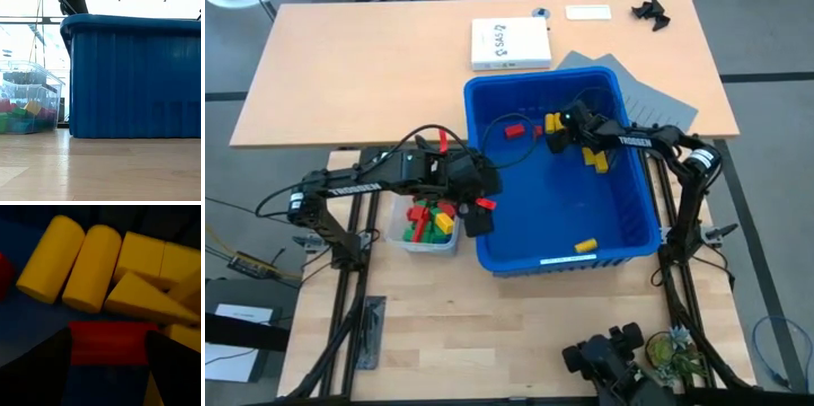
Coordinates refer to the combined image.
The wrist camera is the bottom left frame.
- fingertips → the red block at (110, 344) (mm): 5
